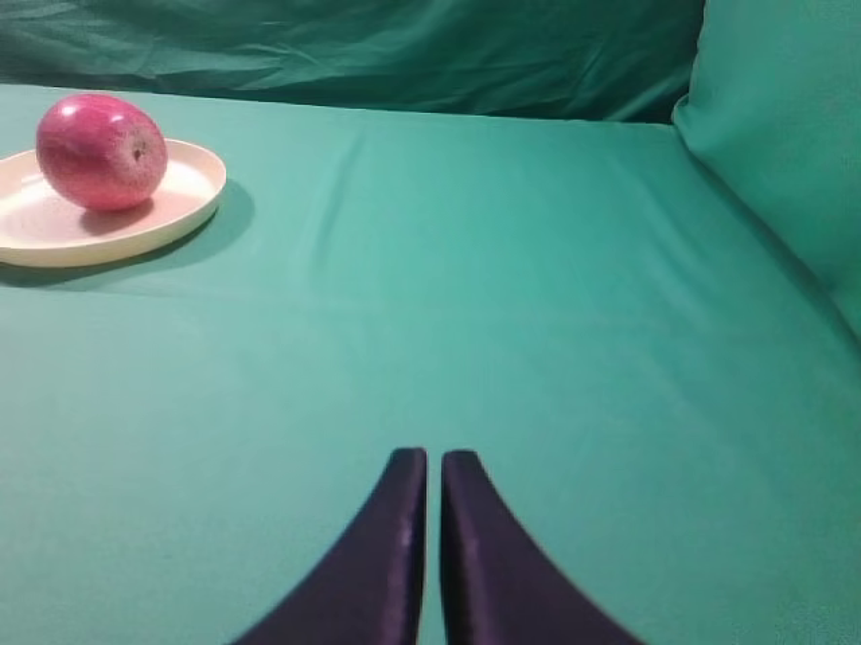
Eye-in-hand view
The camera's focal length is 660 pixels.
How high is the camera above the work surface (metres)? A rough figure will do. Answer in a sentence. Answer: The camera is 0.24 m above the work surface.
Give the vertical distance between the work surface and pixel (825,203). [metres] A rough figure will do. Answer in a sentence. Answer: Measured up from the work surface, pixel (825,203) is at 0.06 m.
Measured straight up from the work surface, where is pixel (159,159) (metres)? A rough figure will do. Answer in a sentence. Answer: Relative to the work surface, the height of pixel (159,159) is 0.04 m.
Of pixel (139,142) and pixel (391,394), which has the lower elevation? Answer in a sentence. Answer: The one that's lower is pixel (391,394).
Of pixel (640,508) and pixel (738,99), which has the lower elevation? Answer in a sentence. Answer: Of pixel (640,508) and pixel (738,99), pixel (640,508) is lower.
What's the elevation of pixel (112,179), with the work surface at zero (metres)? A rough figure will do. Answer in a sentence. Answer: Pixel (112,179) is 0.04 m above the work surface.
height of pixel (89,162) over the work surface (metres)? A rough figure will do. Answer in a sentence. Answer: Pixel (89,162) is 0.05 m above the work surface.
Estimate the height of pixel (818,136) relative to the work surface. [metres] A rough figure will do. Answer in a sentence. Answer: Pixel (818,136) is 0.09 m above the work surface.
